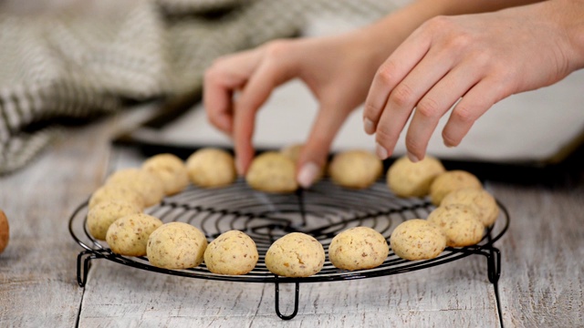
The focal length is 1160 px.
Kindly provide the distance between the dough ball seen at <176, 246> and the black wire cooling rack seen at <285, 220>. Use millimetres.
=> Approx. 157 mm.
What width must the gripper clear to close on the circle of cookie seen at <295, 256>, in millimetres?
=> Approx. 36 mm.
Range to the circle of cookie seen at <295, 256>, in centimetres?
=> Approx. 71.1 cm.
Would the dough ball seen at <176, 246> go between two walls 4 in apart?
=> Yes.
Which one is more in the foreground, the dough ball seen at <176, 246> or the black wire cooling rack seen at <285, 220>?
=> The dough ball.
